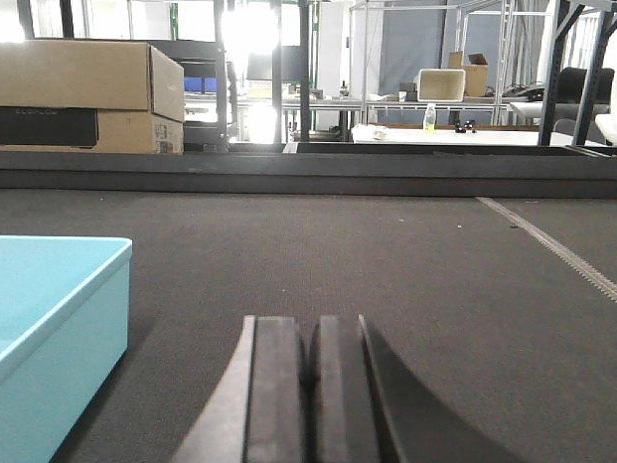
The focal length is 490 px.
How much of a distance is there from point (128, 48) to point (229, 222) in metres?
0.414

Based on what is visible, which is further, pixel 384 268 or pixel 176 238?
pixel 176 238

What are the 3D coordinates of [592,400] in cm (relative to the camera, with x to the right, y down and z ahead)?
(21.4, 12.8, 37.8)

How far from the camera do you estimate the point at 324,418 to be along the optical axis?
8.3 centimetres

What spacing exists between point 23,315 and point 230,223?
0.382m

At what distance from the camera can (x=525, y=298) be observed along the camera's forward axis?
542mm

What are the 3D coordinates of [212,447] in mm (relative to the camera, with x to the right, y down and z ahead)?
(-15, 33, 76)

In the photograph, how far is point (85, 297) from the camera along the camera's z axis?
0.337m

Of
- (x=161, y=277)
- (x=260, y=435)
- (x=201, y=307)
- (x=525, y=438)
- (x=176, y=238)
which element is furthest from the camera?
(x=176, y=238)

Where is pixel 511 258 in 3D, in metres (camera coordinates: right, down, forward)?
(0.267, 0.036, 0.654)

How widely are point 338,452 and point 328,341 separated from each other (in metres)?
0.027

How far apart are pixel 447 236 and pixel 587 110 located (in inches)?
46.86

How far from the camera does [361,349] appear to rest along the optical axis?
0.100 m

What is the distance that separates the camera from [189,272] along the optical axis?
0.596 meters

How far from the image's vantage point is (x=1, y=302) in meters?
0.431

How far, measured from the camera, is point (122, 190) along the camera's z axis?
0.972 meters

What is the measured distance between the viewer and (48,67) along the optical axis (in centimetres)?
92.5

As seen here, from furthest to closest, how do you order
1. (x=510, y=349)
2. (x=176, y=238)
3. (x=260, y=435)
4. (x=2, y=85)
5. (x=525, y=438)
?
(x=2, y=85) → (x=176, y=238) → (x=510, y=349) → (x=525, y=438) → (x=260, y=435)

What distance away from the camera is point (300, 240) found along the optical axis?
713mm

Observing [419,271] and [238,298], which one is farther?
[419,271]

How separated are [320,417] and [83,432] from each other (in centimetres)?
31.8

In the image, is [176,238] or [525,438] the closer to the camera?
[525,438]

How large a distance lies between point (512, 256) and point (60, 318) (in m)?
0.556
